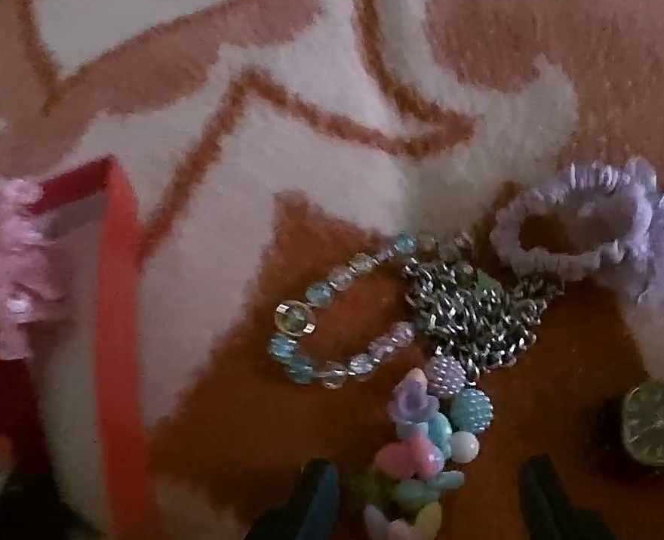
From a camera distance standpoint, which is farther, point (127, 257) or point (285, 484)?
point (127, 257)

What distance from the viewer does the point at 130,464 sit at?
11.0 cm

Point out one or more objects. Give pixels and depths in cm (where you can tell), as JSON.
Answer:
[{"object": "red open cardboard box", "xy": [121, 325], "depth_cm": 13.1}, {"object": "tangled silver metal chain", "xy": [475, 310]}, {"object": "clear blue glass-bead bracelet", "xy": [332, 317]}]

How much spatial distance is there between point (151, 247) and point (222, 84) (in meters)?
0.08

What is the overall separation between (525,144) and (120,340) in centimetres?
16.2

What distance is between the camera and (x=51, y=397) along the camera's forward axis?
0.394ft

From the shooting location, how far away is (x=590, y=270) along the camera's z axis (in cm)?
12.9

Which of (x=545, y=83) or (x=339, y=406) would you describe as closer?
(x=339, y=406)

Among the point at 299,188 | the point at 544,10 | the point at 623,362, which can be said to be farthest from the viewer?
the point at 544,10

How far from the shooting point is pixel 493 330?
0.14 m

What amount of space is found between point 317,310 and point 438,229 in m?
0.05

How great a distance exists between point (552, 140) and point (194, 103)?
0.492 ft

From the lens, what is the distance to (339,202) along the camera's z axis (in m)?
0.16

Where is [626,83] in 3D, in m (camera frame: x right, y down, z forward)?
(0.130, -0.095, 0.175)

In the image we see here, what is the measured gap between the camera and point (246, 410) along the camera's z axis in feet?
0.41

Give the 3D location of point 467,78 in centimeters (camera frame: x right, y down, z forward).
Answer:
(5.6, -8.8, 19.2)

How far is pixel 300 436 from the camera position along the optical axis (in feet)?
0.39

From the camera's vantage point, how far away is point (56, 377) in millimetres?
122
